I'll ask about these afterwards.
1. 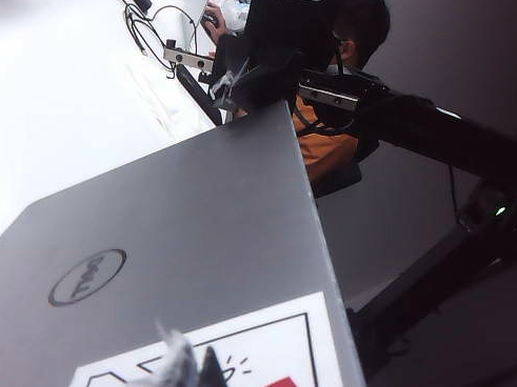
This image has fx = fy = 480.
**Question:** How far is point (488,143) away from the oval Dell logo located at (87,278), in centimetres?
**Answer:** 43

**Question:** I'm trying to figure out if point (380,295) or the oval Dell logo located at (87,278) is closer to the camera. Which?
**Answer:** oval Dell logo located at (87,278)

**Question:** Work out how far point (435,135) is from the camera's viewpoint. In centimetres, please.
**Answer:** 49

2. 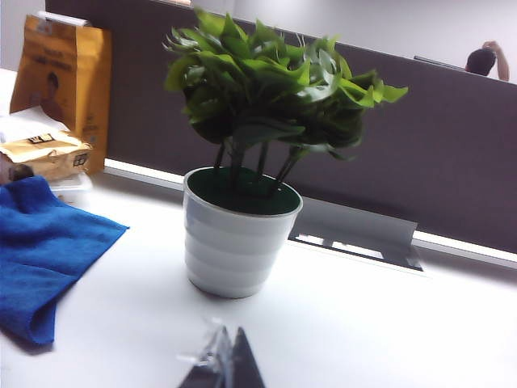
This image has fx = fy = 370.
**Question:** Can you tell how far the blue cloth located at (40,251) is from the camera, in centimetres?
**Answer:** 47

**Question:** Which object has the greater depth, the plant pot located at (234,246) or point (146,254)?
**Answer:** point (146,254)

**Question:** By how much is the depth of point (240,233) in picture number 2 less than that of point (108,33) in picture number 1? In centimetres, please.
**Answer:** 38

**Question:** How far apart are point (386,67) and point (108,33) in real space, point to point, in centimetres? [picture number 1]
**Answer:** 244

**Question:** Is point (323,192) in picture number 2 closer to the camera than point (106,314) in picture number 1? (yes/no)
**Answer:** no

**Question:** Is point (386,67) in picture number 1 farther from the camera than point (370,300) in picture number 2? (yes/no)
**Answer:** yes

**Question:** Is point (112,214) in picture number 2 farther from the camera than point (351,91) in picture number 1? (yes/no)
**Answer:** yes

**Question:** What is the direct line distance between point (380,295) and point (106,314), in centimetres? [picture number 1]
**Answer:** 49

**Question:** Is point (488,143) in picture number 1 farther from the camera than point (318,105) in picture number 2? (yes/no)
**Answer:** yes

